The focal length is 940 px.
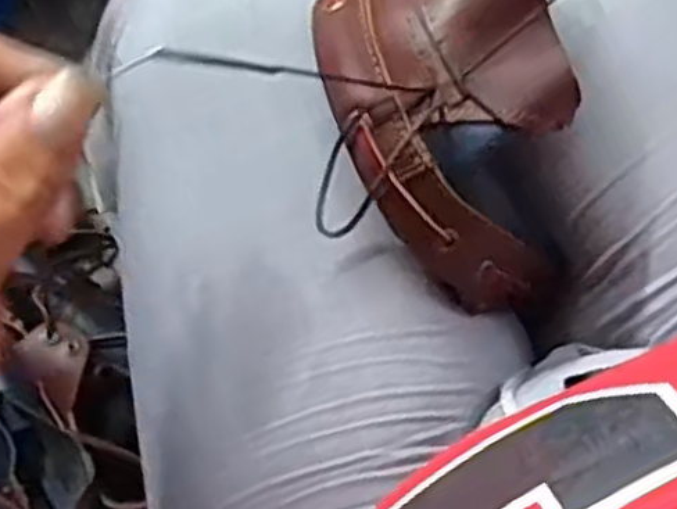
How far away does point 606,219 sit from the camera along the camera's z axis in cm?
34.5

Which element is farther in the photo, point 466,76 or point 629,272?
point 629,272

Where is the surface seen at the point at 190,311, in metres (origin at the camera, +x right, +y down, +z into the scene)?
(-0.052, 0.020, 0.336)

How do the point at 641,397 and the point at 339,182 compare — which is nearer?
the point at 641,397

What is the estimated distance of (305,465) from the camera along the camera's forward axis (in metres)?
0.316

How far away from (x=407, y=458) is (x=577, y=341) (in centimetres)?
9.4

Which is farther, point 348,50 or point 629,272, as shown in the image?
point 629,272

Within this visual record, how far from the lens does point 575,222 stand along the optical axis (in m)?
0.352

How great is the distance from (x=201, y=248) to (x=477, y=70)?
11.6 cm

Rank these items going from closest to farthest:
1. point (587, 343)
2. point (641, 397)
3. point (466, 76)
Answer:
point (641, 397), point (466, 76), point (587, 343)

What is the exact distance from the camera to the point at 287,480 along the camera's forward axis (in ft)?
1.039

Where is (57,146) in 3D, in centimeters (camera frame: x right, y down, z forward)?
(-6.4, -2.5, 21.9)

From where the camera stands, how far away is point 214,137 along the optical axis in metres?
0.334

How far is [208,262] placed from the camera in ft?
1.092

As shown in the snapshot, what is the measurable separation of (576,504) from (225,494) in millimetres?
150

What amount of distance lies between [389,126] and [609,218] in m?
0.099

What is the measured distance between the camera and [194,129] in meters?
0.337

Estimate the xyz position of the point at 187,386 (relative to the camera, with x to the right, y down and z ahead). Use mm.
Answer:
(-52, 46, 334)

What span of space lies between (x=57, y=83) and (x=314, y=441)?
5.91 inches

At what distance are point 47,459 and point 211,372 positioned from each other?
38.0cm

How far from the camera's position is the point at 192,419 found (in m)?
0.333

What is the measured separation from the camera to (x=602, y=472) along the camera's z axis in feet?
0.706

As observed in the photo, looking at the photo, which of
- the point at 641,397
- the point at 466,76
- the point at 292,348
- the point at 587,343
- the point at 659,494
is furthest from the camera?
the point at 587,343
